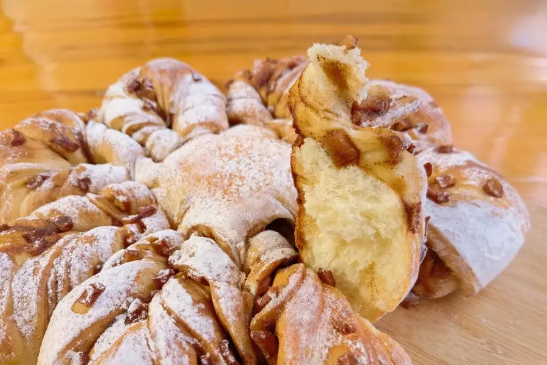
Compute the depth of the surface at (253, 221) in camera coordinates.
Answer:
12.8 inches
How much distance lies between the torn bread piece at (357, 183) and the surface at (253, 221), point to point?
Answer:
2.9 inches
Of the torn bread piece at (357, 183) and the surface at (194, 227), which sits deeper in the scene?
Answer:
The surface at (194, 227)
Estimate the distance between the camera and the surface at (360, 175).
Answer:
10.6 inches
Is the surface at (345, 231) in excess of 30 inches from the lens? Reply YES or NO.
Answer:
NO
